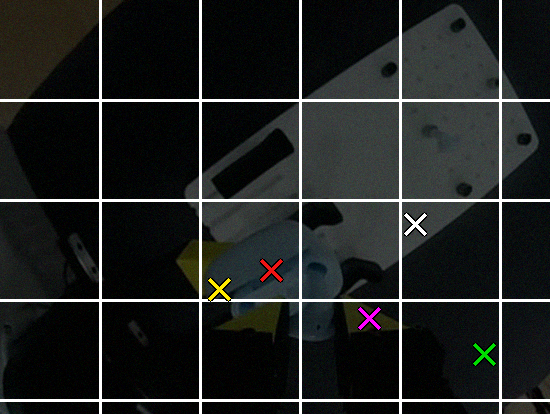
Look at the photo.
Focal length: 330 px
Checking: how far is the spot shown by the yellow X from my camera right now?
120 millimeters.
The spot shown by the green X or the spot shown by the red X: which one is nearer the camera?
The spot shown by the red X.
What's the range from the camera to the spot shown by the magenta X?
106 millimeters.
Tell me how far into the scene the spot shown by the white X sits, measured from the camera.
258 millimeters.
